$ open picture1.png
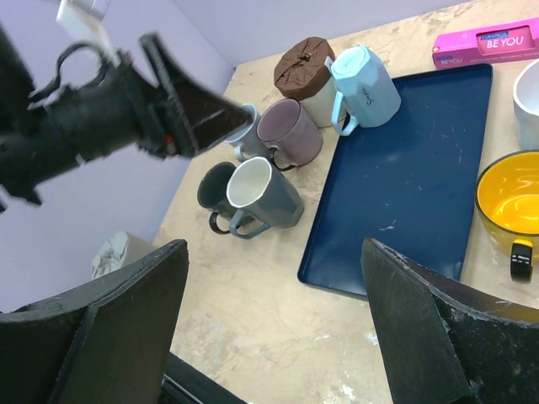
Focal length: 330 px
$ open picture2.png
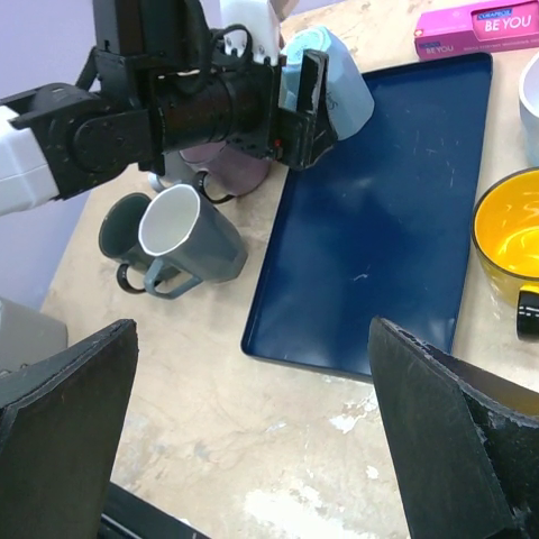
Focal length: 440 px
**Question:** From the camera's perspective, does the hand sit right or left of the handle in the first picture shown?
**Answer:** Left.

